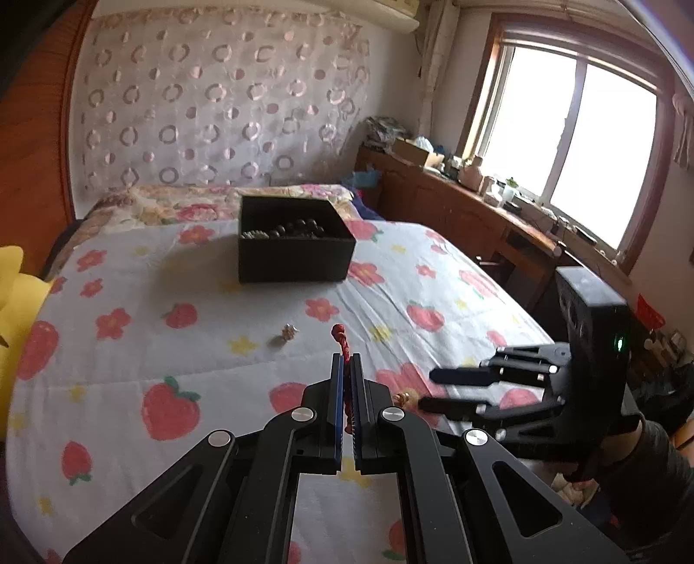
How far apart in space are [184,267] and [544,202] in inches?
75.86

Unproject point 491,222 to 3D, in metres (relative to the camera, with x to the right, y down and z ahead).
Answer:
(0.780, -0.391, 1.247)

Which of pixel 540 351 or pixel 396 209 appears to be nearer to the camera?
pixel 540 351

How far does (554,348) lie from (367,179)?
1.914 m

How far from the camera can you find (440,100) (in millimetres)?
1707

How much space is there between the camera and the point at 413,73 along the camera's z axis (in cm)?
176.0

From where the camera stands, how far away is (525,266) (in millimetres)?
1120

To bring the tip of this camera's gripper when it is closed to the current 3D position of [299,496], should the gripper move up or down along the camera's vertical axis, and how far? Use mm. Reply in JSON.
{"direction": "down", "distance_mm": 91}

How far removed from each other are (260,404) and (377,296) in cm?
18.8

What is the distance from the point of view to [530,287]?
50.86 inches

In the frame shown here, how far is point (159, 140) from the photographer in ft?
4.299

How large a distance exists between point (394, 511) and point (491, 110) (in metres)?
2.351

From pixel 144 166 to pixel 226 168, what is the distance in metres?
0.677

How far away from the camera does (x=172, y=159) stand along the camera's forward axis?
57.41 inches

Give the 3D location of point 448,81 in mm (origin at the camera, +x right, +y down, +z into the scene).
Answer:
(846, -1779, 1568)

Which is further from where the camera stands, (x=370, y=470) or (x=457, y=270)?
(x=457, y=270)

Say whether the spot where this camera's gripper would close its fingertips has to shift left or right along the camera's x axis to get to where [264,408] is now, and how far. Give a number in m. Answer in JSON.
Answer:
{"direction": "left", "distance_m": 0.059}

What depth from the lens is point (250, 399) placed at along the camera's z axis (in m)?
0.178

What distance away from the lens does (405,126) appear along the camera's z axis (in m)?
2.001

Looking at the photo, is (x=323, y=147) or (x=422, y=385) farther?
(x=323, y=147)

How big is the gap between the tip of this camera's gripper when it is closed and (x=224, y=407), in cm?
10.6

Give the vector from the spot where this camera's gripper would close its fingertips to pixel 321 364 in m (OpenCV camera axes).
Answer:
(-0.021, 0.024, 0.089)

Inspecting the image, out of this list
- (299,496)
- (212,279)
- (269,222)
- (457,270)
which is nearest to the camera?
(299,496)

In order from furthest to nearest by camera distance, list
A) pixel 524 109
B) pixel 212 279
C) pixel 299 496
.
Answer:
1. pixel 524 109
2. pixel 212 279
3. pixel 299 496

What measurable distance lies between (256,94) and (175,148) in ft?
2.331

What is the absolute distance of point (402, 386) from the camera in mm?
218

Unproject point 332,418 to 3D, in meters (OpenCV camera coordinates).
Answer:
(-0.005, 0.038, 0.077)
